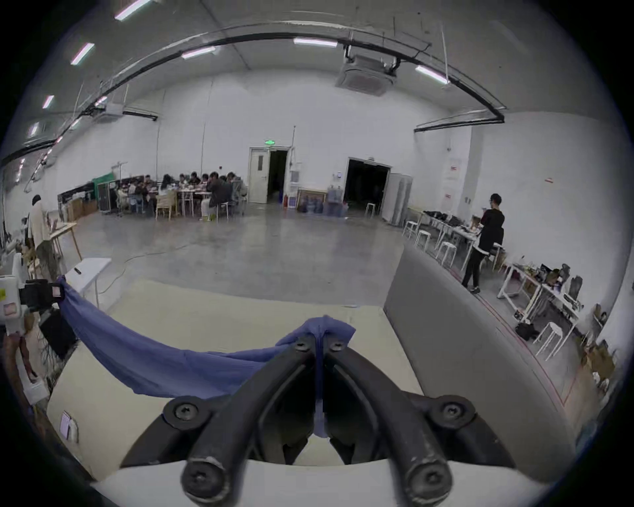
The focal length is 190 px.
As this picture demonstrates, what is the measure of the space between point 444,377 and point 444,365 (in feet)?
0.184

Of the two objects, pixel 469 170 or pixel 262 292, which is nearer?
pixel 262 292

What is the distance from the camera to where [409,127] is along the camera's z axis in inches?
215.34

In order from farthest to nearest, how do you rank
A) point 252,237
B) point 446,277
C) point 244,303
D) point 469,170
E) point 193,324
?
point 469,170
point 252,237
point 244,303
point 193,324
point 446,277

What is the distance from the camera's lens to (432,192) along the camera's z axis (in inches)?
254.08

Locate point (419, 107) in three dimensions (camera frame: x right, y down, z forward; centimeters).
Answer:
(398.7, -565.3, 508.2)

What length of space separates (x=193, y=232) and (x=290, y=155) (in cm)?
417.4

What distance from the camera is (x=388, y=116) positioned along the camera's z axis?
5.321m

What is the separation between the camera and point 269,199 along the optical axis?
684.2cm

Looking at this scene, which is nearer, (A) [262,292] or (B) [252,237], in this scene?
(A) [262,292]

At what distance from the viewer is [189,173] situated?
5.711 metres

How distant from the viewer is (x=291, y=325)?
1.035m

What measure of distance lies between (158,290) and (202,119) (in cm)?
720.0

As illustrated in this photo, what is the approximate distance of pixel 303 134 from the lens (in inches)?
219.25

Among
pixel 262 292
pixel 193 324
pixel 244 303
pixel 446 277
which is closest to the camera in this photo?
pixel 446 277

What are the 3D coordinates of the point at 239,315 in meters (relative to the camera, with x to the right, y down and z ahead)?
(-0.470, 0.373, 1.041)

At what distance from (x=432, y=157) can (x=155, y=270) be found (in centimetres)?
886.8

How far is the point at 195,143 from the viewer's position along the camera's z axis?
5.275 m

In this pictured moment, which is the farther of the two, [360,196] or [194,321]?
[360,196]

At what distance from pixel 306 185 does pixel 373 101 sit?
4.053m

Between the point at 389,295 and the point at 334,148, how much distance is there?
6078mm

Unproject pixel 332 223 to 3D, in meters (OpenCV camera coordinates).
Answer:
(0.435, -0.864, 5.333)

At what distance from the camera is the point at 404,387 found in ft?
2.272
